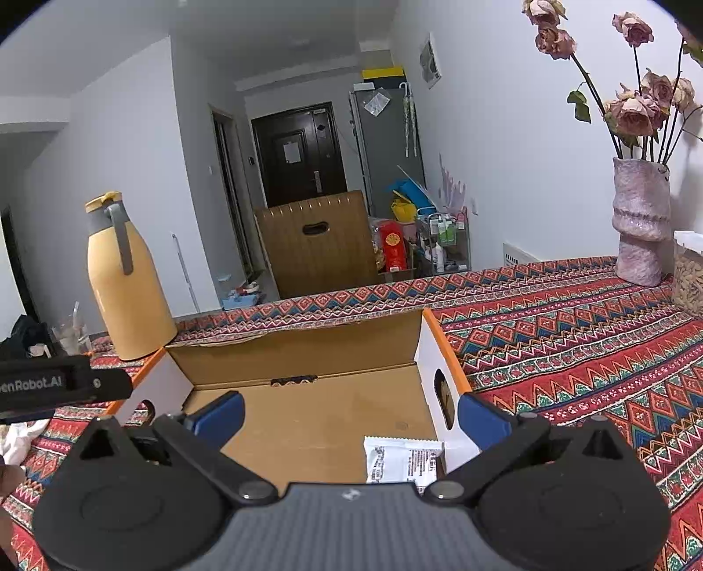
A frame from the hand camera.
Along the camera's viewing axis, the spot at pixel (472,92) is 130cm out.
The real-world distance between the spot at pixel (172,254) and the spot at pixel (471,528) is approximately 306cm.
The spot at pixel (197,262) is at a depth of 261cm.
